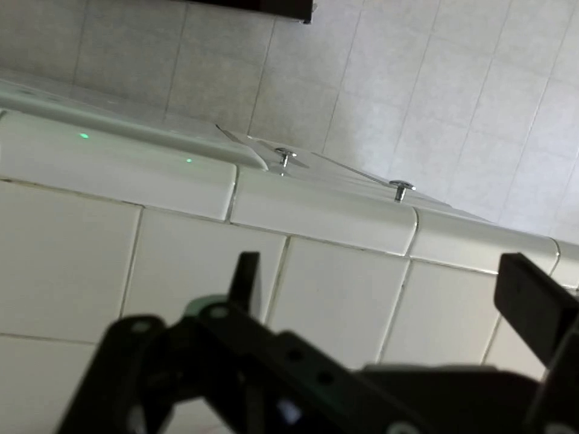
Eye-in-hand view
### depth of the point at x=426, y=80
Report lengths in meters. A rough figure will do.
approximately 1.33 meters

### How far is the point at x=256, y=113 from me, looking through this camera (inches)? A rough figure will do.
approximately 50 inches

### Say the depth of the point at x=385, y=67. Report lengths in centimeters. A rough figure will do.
approximately 129 centimeters

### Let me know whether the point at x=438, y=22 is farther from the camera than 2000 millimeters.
no

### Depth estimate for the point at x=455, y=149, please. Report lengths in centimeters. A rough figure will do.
approximately 140 centimeters

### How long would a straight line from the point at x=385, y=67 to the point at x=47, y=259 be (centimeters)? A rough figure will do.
approximately 118 centimeters

